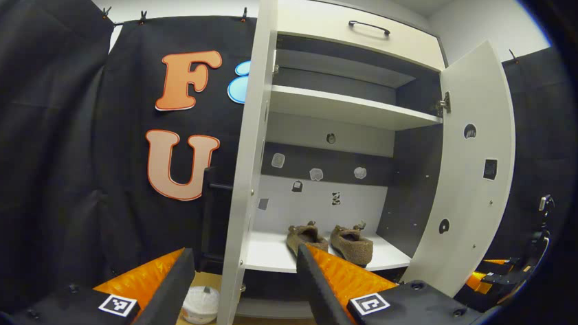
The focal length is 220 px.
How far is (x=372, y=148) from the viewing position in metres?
0.76

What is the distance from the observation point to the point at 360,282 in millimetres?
100

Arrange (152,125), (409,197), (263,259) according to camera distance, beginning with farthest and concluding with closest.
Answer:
(152,125)
(409,197)
(263,259)

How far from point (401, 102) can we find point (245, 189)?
0.76 meters

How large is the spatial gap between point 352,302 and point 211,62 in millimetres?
1005

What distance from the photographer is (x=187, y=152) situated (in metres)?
0.81

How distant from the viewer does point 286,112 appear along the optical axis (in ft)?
2.25

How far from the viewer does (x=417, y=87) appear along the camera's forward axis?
61.4 cm

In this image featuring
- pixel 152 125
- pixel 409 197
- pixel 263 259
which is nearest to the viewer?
pixel 263 259

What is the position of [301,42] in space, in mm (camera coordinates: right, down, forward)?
(49, -359, 509)

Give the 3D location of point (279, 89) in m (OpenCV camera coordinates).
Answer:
(-0.017, -0.184, 0.467)

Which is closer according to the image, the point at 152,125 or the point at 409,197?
the point at 409,197

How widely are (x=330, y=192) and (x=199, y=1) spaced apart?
1.30 metres

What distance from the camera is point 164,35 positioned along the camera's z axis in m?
0.80

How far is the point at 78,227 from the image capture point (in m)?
0.54

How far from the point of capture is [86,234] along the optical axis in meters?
0.58

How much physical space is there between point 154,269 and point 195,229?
33.41 inches

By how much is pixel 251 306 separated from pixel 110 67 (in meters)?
1.24

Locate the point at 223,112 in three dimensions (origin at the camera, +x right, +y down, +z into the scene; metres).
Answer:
(-0.258, -0.227, 0.821)

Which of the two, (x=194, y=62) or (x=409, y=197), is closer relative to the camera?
(x=409, y=197)

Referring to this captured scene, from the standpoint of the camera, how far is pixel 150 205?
81.9 centimetres

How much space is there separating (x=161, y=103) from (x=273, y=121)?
50.9 cm

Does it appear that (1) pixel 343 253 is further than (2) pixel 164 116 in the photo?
No
